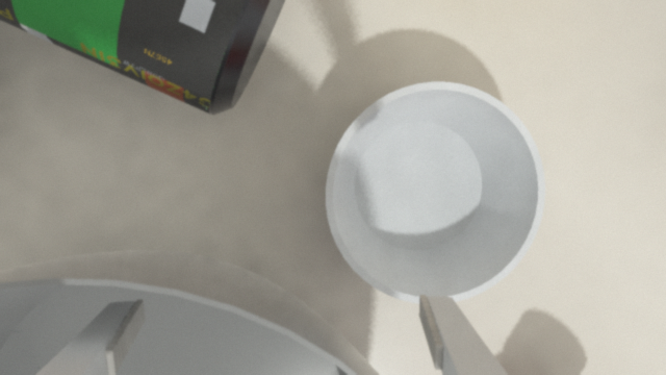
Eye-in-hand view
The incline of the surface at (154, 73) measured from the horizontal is 61°.
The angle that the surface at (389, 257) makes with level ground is 65°.
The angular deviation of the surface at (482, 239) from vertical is 25°.
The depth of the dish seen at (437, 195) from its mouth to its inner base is 1 in.
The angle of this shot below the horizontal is 82°.
